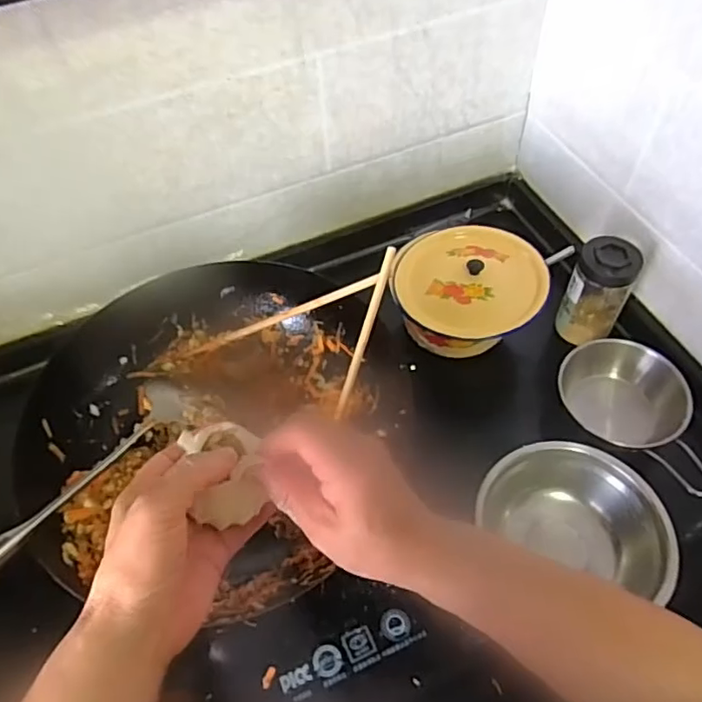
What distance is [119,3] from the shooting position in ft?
1.614

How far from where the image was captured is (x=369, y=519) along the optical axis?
315 millimetres

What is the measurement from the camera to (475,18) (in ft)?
2.119

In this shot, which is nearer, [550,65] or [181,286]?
[181,286]

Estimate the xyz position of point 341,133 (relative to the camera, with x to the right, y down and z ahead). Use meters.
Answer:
(-0.012, -0.252, 0.679)

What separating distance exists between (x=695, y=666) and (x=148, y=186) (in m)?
0.613

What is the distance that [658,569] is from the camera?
0.518m

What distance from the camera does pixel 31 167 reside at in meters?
0.559

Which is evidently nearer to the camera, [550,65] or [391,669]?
[391,669]

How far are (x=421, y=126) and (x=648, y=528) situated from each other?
51.4 cm

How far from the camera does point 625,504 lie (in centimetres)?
55.8

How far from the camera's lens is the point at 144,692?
0.275 metres

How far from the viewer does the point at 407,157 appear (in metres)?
0.751

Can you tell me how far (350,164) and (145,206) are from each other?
0.246m

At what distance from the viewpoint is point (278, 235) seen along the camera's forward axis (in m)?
0.740

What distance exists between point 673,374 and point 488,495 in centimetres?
24.3

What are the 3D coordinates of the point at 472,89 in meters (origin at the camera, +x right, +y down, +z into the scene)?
(0.147, -0.317, 0.710)

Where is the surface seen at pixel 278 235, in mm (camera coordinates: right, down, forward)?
(-92, -145, 741)

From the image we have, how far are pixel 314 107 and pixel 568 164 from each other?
1.075 feet

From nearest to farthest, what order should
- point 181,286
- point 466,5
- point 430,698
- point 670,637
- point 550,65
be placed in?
point 670,637 → point 430,698 → point 181,286 → point 466,5 → point 550,65

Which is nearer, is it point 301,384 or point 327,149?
point 301,384

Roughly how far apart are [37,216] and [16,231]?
0.088 ft

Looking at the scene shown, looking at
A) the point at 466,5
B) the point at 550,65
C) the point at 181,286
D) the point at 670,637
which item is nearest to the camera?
the point at 670,637
